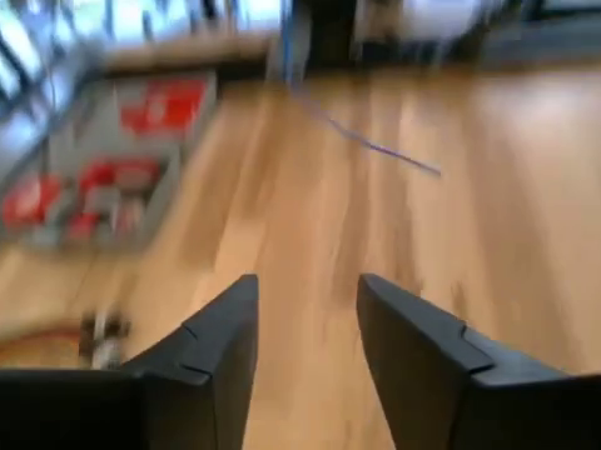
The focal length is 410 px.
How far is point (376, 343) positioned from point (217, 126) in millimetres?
445

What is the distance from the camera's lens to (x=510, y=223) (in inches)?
13.59

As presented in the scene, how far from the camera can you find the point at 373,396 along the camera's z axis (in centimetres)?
27.2

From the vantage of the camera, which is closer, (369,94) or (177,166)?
(177,166)

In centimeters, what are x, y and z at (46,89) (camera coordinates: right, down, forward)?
(-169.1, -90.8, 255.1)

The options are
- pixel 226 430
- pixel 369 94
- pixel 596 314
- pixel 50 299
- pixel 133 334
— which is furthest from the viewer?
pixel 369 94

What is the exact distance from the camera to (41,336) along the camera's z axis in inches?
12.71

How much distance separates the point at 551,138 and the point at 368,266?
0.22 meters

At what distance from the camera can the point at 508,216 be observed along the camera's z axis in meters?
0.35

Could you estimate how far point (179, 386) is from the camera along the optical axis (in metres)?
0.04

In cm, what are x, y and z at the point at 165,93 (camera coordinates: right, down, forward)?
(-18.1, -17.7, 52.8)

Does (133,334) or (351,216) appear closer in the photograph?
(133,334)

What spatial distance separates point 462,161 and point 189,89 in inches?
13.64

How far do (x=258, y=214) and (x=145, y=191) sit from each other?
0.12 m

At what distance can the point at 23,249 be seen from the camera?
41.0cm

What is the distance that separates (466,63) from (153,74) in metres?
0.43

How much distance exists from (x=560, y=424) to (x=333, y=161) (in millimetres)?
390

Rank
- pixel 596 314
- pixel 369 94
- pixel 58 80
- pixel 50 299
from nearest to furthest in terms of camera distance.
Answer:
pixel 596 314
pixel 50 299
pixel 369 94
pixel 58 80

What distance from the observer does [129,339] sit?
0.32m

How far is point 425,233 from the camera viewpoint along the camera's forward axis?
1.149 ft

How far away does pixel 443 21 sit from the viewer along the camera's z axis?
539 millimetres

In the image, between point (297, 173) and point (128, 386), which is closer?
point (128, 386)

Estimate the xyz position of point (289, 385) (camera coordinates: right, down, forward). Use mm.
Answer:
(-8, 113, 284)
